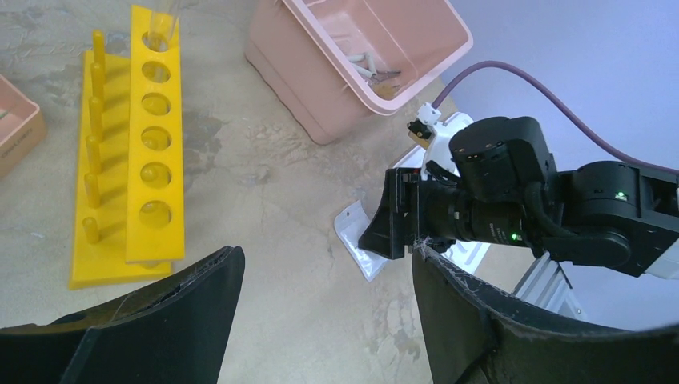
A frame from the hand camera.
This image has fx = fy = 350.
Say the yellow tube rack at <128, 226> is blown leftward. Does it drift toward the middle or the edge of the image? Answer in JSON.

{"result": "the edge"}

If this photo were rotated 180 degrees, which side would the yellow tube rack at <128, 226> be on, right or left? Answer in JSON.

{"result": "right"}

